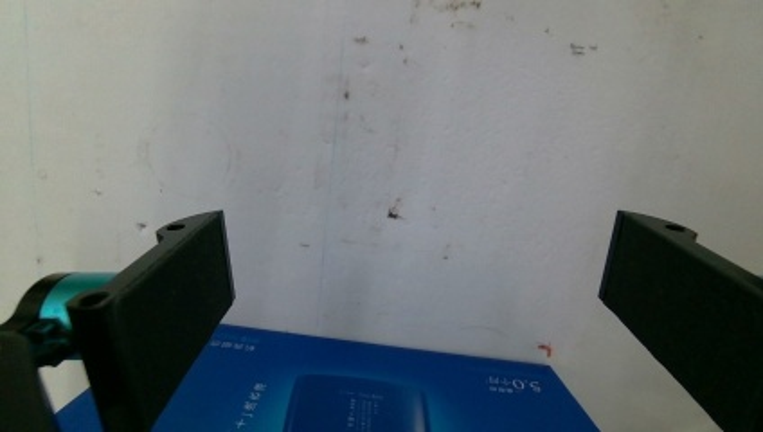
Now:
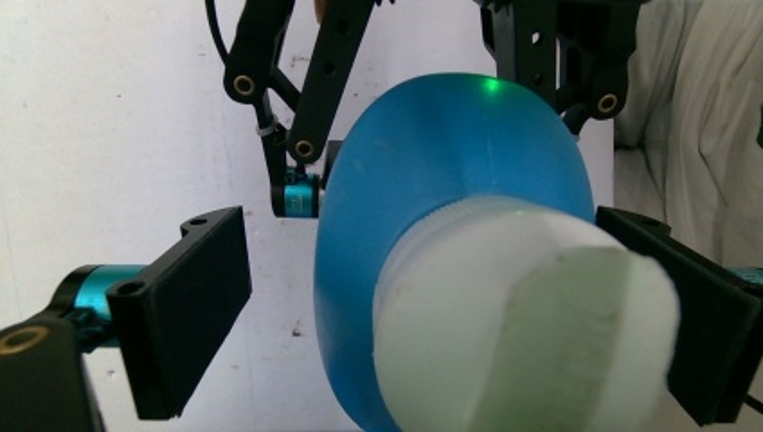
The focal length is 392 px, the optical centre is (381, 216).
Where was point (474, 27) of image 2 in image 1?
out of view
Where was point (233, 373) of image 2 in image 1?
[300, 253]
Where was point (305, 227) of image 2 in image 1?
[432, 72]
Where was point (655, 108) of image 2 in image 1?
out of view
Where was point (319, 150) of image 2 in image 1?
moved
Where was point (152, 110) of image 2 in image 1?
out of view
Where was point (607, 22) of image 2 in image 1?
out of view
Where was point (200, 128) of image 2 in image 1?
out of view
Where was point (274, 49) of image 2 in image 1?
moved
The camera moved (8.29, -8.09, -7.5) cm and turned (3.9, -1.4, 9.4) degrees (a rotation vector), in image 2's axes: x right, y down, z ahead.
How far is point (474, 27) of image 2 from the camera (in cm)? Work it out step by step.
Same point in image 1: out of view, so can't triangulate
Estimated depth ≈ 29.5 cm
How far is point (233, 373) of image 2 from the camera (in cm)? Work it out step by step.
Same point in image 1: (300, 253)
Lens distortion: small
Corrected for the turn = (300, 253) rotated by (-3.9, 1.4, -9.4) degrees = (318, 292)
Shift in x = 318 - 233 = 85 px
Pixels from centre = 318 - 381 = -63 px
Depth = (focal length × move right - pixels from centre × move ahead) / shift = (392 × 8.29 - (-63) × (-7.5)) / 85 = (3249.68 - 472.5) / 85 = 2777.18 / 85 = 32.7 cm
